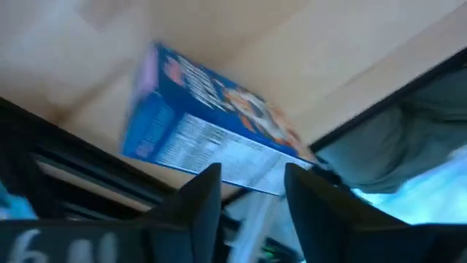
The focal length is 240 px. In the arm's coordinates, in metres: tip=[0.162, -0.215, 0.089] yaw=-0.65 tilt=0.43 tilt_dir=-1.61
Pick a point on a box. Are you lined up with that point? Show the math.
Box: pixel (211, 125)
Going straight down, the gripper lands at: (238, 132)
Gap right in the picture ~ -0.016 m
Gap up in the picture ~ 0.011 m
Picture right, in the arm's axes = (cos(yaw), sin(yaw)) = (cos(-0.65), sin(-0.65)) = (0.796, -0.605)
Picture up, in the arm's axes = (-sin(yaw), cos(yaw)) = (0.605, 0.796)
Move = gap right * picture right + gap up * picture up = -0.016 * (0.796, -0.605) + 0.011 * (0.605, 0.796) = (-0.006, 0.018) m
New position = tip + move = (0.162, -0.215) + (-0.006, 0.018) = (0.156, -0.197) m
Length of the move = sqrt((-0.006)**2 + 0.018**2) = 0.019 m
Lined up (within 0.02 m)? 0.019 < 0.02, so yes
